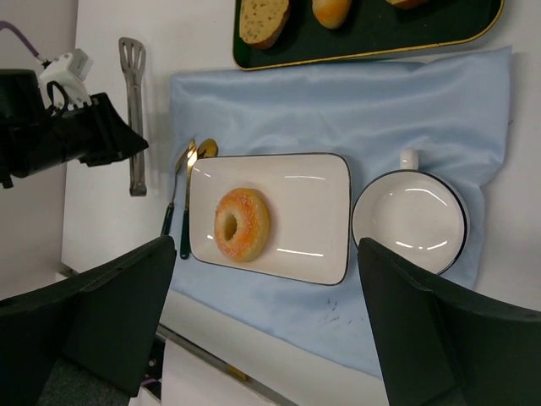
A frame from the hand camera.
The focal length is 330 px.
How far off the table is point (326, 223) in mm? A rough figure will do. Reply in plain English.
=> It's 21 millimetres up.
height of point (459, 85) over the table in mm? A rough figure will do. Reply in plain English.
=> It's 20 millimetres up.
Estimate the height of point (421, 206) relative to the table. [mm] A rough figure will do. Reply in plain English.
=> It's 26 millimetres up.
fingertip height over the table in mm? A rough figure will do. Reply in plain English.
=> The drop is 257 millimetres.
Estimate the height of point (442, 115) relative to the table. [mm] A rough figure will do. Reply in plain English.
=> It's 16 millimetres up.
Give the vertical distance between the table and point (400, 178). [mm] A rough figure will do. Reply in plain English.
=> Its height is 44 millimetres.
